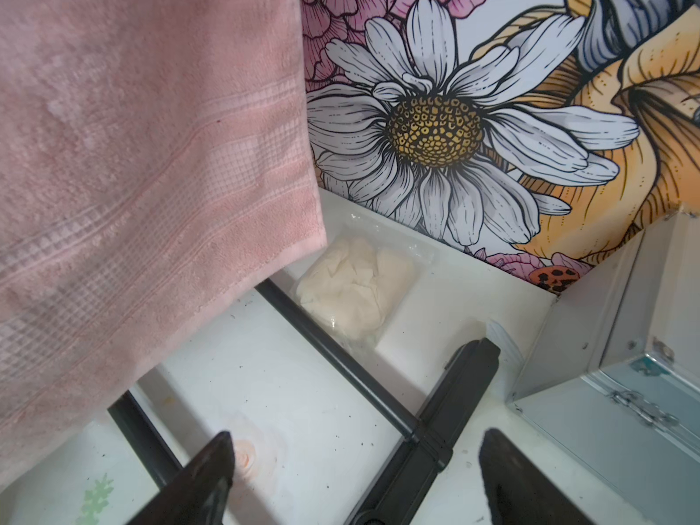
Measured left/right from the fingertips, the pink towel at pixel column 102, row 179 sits 4 inches left.
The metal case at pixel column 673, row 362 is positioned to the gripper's right.
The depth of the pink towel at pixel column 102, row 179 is 5 inches.
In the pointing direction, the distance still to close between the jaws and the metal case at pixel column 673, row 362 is 3 inches.
